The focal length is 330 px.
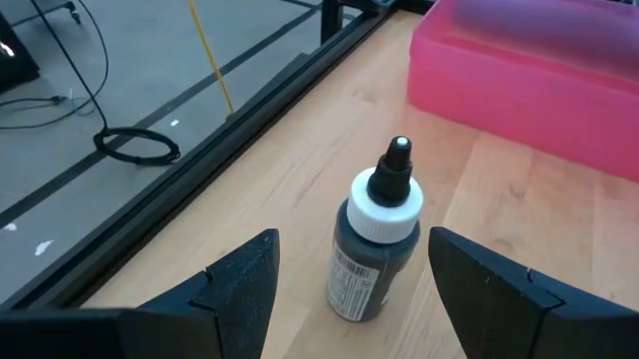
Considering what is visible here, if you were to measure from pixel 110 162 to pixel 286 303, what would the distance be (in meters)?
1.487

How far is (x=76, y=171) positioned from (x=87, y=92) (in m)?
0.572

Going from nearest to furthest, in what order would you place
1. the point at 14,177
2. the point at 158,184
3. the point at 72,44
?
the point at 158,184 < the point at 14,177 < the point at 72,44

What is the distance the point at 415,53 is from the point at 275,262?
235 millimetres

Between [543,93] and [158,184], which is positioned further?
[543,93]

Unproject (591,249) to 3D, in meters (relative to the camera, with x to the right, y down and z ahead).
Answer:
(0.176, 0.046, 0.208)

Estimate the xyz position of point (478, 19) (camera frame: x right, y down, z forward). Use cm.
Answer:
(19.0, -19.1, 38.9)

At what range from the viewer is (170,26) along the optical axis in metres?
2.174

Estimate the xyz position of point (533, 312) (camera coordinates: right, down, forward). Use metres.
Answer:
(0.040, 0.025, 0.060)

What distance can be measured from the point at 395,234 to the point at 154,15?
8.895ft

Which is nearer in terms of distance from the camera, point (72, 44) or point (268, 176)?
point (268, 176)

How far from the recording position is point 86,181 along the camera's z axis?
51.81 inches

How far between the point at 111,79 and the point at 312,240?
201.0cm

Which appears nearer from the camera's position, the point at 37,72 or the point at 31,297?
the point at 31,297

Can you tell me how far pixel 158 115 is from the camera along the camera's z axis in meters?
1.594

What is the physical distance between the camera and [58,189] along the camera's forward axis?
128.7 centimetres

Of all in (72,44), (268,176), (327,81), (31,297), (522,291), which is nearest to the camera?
(522,291)

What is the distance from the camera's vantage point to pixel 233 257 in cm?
8.3

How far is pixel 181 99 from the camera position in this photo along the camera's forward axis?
5.498 feet

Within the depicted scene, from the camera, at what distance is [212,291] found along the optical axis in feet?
0.213

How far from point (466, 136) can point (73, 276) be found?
288 mm

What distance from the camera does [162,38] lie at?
2081 mm

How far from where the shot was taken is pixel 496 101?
262mm
